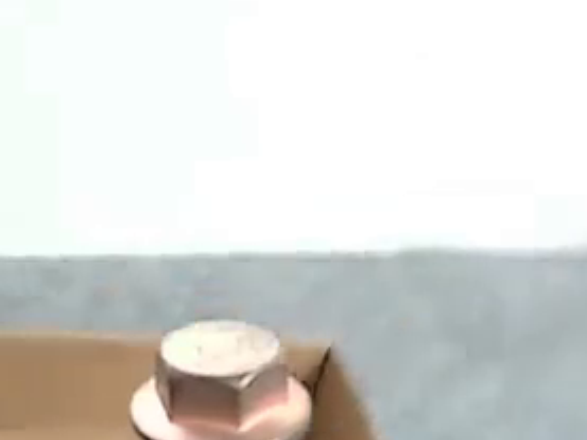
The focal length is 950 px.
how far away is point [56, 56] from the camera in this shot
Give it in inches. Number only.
18.1

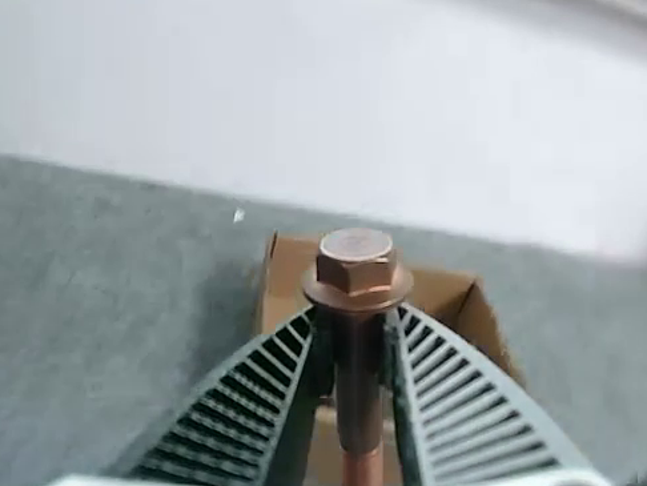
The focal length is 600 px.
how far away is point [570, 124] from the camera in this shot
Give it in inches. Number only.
21.3

